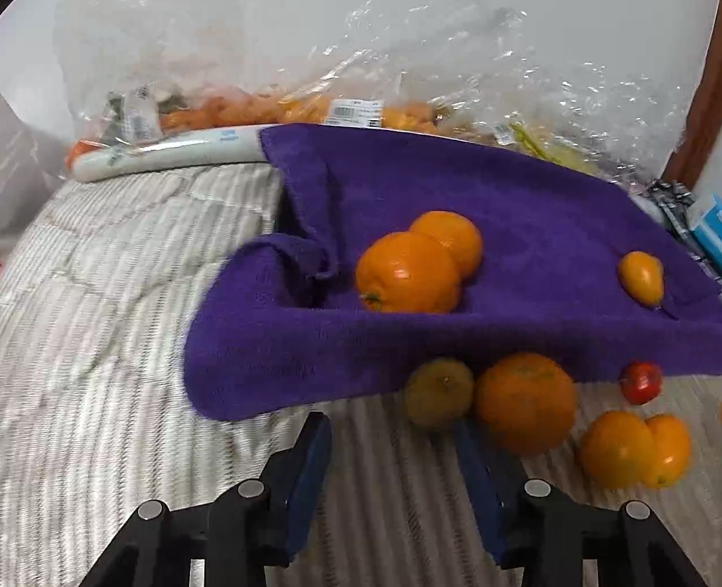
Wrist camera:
Input: Point (616, 318) closer than 28 cm to the lens?
Output: yes
Input: What's the front-to-back distance from point (378, 577) to point (282, 188), relative to the camera? Use a full sentence.
Output: The depth of point (282, 188) exceeds that of point (378, 577) by 10 cm.
Input: What's nearer the camera in this picture, point (250, 129) or the dull greenish fruit at (439, 393)? Use a full sentence.
Output: Looking at point (250, 129) and the dull greenish fruit at (439, 393), the camera sits closer to the dull greenish fruit at (439, 393).
Input: What's the depth of the large dimpled orange at (525, 402) in this frame? Use a full sentence.
Output: In camera coordinates, the large dimpled orange at (525, 402) has a depth of 11 cm.
Input: What's the straight distance from point (616, 318) over to the large dimpled orange at (525, 402)? Use a full sentence.
Output: distance from point (616, 318) to the large dimpled orange at (525, 402) is roughly 7 cm
Input: what depth is point (519, 305) at
Tell me briefly.
Output: The image puts point (519, 305) at a depth of 18 cm.
Input: How far off is point (465, 239) from whoever took this picture? Tell me briefly.
Output: Looking through the camera, point (465, 239) is about 17 cm away.
